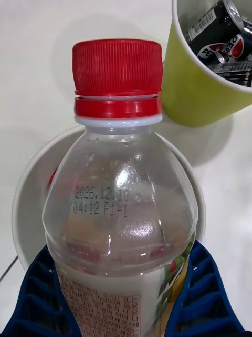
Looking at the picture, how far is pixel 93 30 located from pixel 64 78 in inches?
5.27

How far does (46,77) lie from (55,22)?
13.4 cm

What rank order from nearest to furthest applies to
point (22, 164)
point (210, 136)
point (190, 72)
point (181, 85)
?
point (190, 72) < point (181, 85) < point (22, 164) < point (210, 136)

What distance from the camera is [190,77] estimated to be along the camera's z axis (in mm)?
267

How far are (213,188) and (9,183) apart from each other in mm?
431

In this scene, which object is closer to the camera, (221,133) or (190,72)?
(190,72)

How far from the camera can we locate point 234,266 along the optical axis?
435mm

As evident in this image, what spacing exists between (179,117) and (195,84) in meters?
0.155

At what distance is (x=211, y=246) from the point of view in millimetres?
438

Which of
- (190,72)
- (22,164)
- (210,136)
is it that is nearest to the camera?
(190,72)

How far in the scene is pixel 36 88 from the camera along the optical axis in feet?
1.455

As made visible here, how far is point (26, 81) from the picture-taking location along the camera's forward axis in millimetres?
444

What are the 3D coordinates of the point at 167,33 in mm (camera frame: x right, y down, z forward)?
(97, -315, 474)

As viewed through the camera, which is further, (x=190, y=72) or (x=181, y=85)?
(x=181, y=85)

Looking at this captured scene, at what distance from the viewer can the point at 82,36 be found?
18.17 inches

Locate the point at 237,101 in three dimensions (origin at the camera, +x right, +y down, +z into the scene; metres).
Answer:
(0.142, -0.086, 0.259)

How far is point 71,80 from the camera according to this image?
0.445m

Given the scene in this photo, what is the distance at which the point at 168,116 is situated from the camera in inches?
18.14

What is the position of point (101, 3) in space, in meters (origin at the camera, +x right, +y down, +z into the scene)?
(-0.054, -0.383, 0.472)

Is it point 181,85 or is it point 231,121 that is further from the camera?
point 231,121

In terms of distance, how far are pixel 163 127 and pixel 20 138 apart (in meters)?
0.308

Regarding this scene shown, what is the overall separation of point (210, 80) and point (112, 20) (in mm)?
358

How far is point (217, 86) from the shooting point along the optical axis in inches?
9.51
